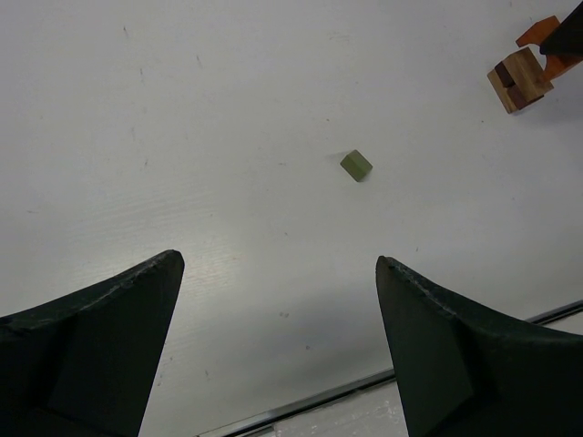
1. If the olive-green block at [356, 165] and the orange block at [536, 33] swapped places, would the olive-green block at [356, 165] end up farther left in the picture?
No
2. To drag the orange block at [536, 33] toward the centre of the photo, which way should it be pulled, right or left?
Left
